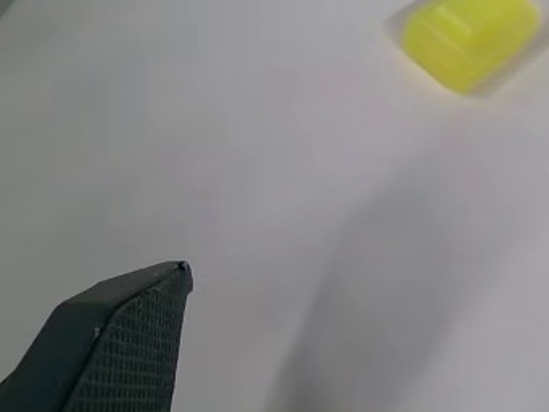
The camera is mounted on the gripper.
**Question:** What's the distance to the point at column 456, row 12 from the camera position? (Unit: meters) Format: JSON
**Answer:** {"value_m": 0.172}

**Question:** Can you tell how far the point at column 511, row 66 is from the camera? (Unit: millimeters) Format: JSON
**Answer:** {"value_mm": 173}

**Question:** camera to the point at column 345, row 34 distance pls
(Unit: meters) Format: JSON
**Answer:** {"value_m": 0.175}

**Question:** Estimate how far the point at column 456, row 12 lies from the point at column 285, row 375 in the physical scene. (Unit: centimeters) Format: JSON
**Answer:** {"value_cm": 10.9}

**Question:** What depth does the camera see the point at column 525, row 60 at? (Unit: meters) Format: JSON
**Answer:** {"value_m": 0.175}

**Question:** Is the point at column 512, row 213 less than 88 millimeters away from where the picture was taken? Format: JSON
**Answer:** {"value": false}

